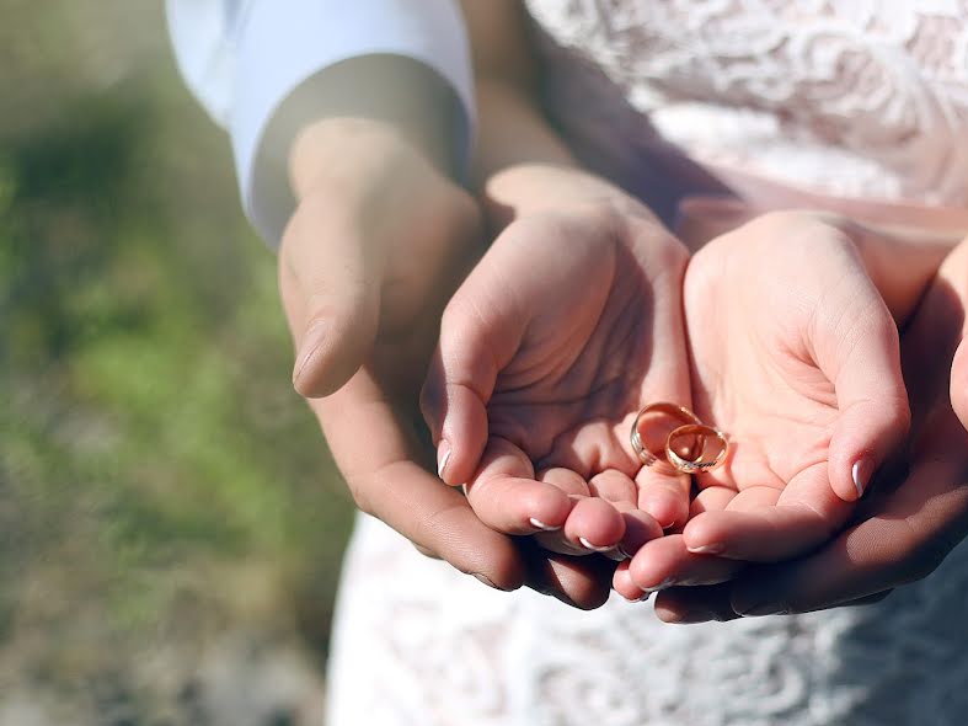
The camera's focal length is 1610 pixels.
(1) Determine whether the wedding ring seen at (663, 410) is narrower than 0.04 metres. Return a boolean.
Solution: true
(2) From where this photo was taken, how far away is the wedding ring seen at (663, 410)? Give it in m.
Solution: The wedding ring seen at (663, 410) sits about 0.508 metres away.
